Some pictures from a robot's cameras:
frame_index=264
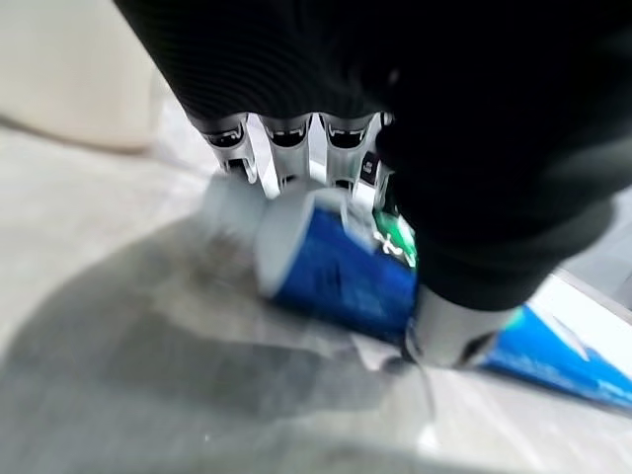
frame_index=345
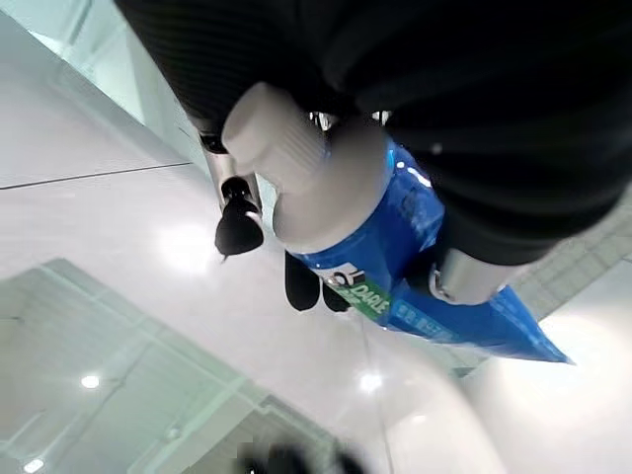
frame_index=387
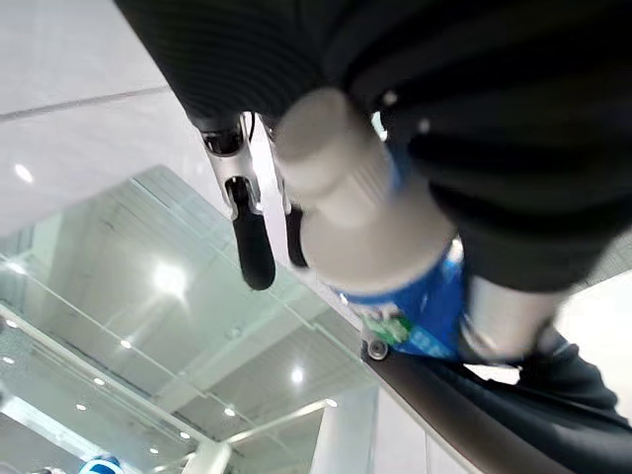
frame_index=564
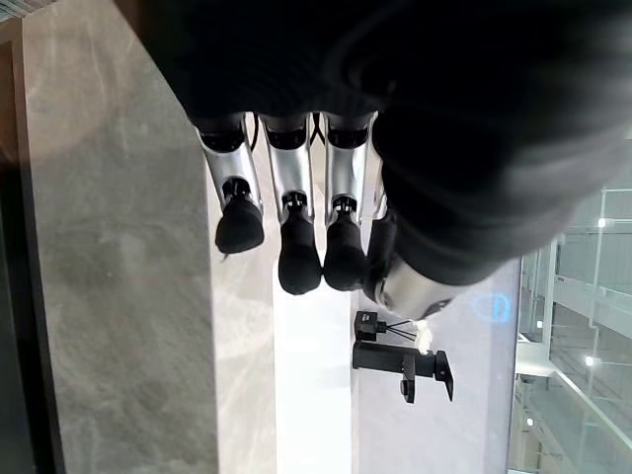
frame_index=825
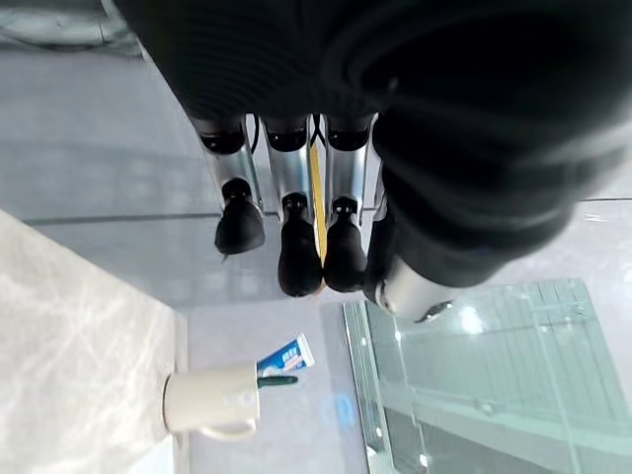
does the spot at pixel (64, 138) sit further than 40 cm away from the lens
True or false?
True.
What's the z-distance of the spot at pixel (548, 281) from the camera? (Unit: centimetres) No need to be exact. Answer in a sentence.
From the lens, the spot at pixel (548, 281) is about 77 cm away.
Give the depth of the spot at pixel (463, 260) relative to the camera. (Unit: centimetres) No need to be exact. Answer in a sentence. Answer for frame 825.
From the look of it, the spot at pixel (463, 260) is 7 cm from the camera.
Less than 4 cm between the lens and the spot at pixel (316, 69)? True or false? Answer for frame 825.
False.
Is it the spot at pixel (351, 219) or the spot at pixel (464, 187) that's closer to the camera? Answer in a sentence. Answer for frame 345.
Of the spot at pixel (351, 219) and the spot at pixel (464, 187), the camera is closer to the spot at pixel (464, 187).
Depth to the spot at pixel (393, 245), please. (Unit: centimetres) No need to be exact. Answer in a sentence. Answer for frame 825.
From where the picture was taken, the spot at pixel (393, 245) is about 9 cm away.
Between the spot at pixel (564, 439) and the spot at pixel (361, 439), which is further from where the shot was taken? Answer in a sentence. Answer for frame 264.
Of the spot at pixel (361, 439) and the spot at pixel (564, 439), the more remote from the camera is the spot at pixel (564, 439).
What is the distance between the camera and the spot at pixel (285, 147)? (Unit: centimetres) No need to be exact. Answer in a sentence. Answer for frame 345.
The depth of the spot at pixel (285, 147) is 8 cm.
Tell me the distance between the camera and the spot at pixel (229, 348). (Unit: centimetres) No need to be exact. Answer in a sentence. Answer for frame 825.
Measured from the camera, the spot at pixel (229, 348) is 56 cm away.
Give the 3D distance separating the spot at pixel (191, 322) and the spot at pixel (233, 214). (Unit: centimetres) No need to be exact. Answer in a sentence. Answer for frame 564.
The estimated distance from the spot at pixel (233, 214) to the spot at pixel (191, 322) is 14 cm.
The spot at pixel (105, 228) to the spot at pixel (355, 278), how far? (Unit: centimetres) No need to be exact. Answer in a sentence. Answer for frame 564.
The spot at pixel (105, 228) and the spot at pixel (355, 278) sit about 23 cm from each other.
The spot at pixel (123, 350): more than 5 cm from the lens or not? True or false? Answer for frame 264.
True.
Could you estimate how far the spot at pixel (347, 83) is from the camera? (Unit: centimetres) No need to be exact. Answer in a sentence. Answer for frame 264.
Along the camera's viewing axis, the spot at pixel (347, 83) is 7 cm out.
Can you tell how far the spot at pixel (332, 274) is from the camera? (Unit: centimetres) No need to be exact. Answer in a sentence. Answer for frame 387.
The spot at pixel (332, 274) appears at a camera distance of 9 cm.
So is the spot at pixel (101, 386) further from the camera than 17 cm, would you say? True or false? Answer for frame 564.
True.
